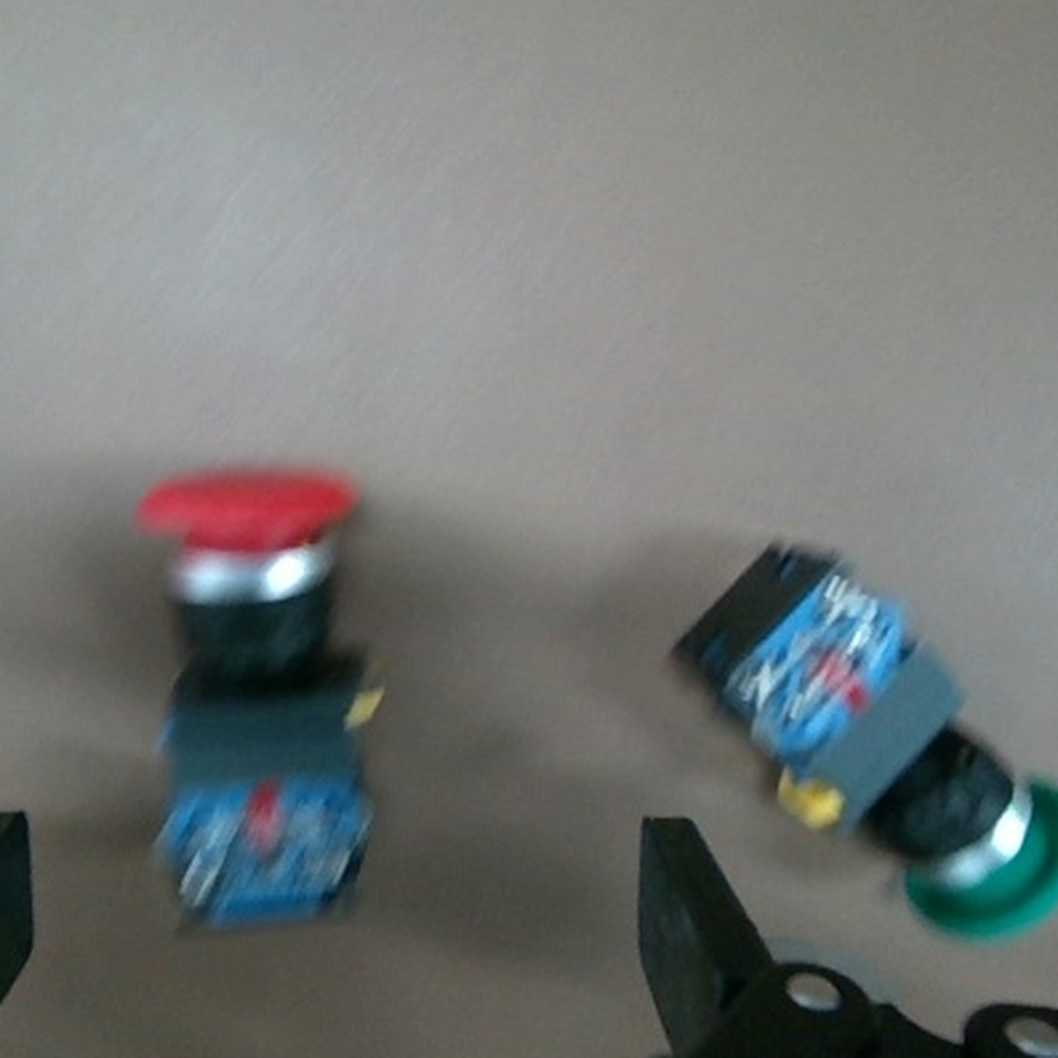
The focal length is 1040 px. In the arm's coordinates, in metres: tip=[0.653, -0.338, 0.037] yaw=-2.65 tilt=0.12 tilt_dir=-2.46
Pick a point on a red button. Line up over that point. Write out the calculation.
Red button: at (251, 688)
Going straight down, the gripper lands at: (332, 794)
Offset right in the image: about -0.014 m
Offset up in the image: about 0.018 m
Image right, in the arm's axes = (cos(yaw), sin(yaw)) = (cos(-2.65), sin(-2.65)) = (-0.882, -0.472)
Image up, in the arm's axes = (-sin(yaw), cos(yaw)) = (0.472, -0.882)
Move = offset right * image right + offset up * image up = -0.014 * (-0.882, -0.472) + 0.018 * (0.472, -0.882) = (0.021, -0.009) m
New position = tip + move = (0.653, -0.338) + (0.021, -0.009) = (0.674, -0.347) m
Distance to move = sqrt(0.021^2 + (-0.009)^2) = 0.023 m
Lined up before moving (within 0.02 m)? 0.023 >= 0.02, so no
